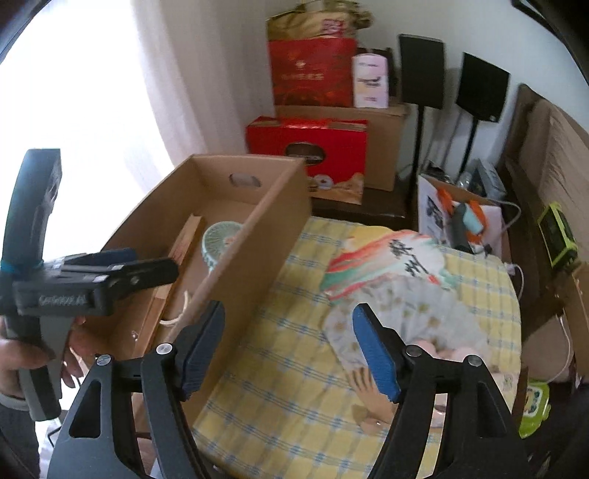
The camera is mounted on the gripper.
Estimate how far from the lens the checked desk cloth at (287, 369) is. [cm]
23.4
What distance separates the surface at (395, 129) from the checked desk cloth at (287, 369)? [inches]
23.6
